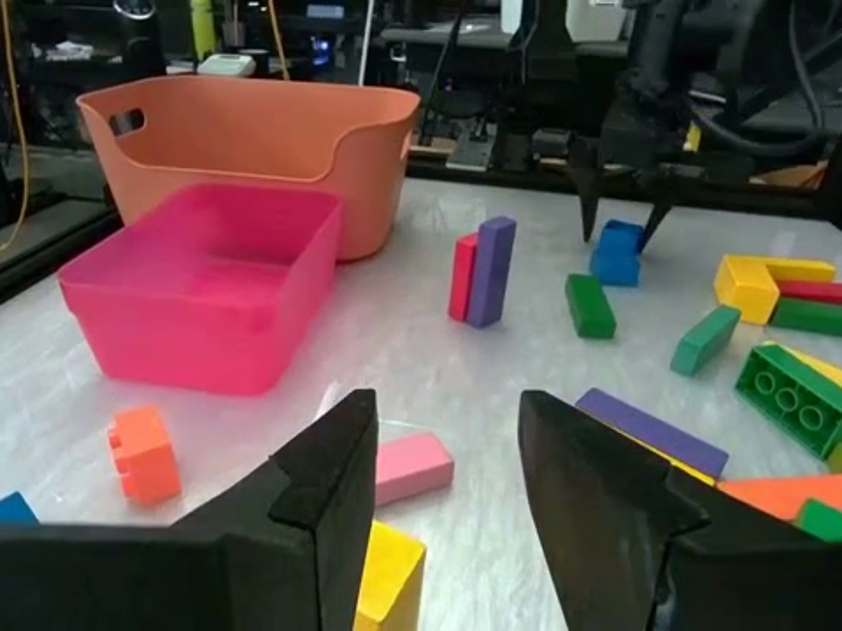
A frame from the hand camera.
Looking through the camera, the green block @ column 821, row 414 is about 30 cm away.
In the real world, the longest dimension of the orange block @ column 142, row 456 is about 4 cm.
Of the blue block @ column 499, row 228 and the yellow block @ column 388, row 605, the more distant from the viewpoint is the blue block.
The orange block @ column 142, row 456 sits 25 cm from the camera.
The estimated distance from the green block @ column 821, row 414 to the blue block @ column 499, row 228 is 21 cm.
